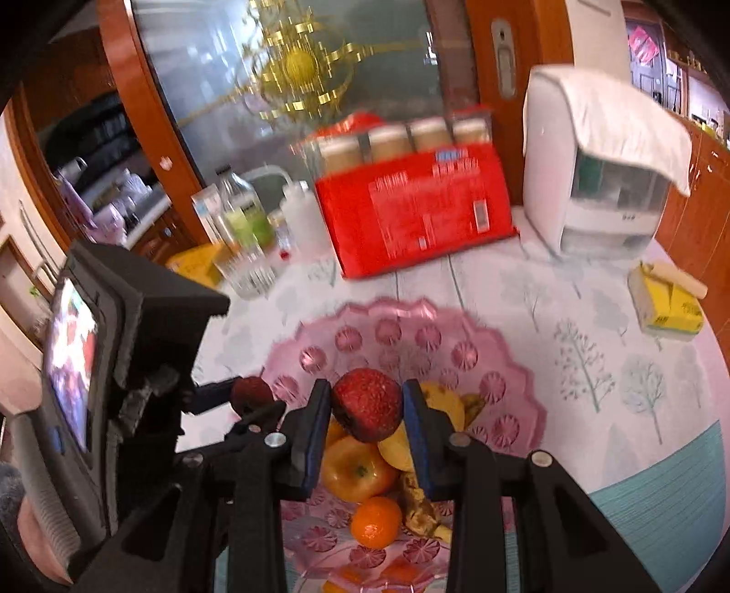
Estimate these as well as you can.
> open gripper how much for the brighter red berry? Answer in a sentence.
I'd estimate 3.3 centimeters.
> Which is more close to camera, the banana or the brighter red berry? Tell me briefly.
Closer: the brighter red berry
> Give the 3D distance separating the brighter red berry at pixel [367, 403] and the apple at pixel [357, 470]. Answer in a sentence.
I'd say 13.0 centimeters.
